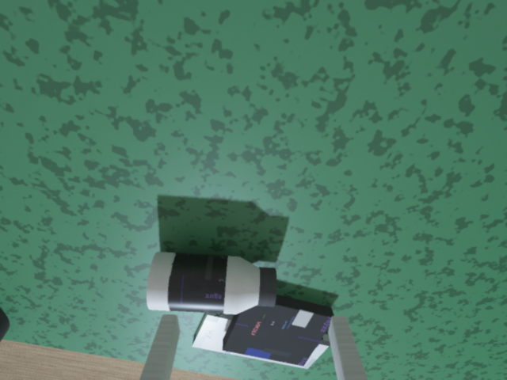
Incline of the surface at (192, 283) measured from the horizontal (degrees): 49°
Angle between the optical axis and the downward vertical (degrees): 36°
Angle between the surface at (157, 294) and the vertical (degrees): 66°
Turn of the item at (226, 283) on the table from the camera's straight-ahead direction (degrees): 85°
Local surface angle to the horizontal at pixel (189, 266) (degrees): 83°
